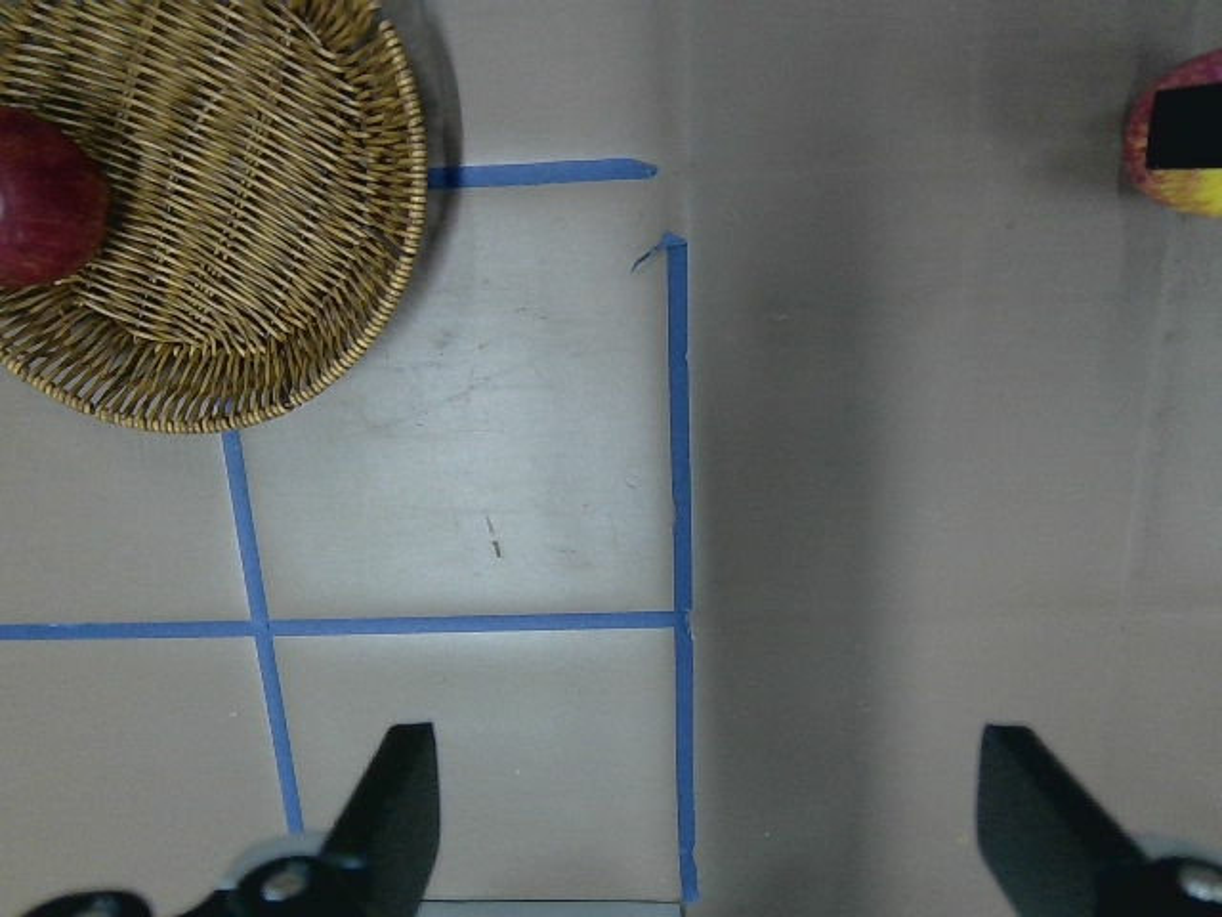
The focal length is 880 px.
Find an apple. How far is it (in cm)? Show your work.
Pixel: (52, 190)
Edges: (54, 125), (54, 279)
Span in the image = 279 - 125 = 154 px
Actual span: about 6.6 cm
Distance = focal length * actual span / span in the image = 880 * 6.6 / 154 = 37.7 cm
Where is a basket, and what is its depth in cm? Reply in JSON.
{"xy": [252, 128], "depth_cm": 41.3}
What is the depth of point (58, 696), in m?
0.512
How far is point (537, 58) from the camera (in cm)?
40.6
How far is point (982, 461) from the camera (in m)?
0.453
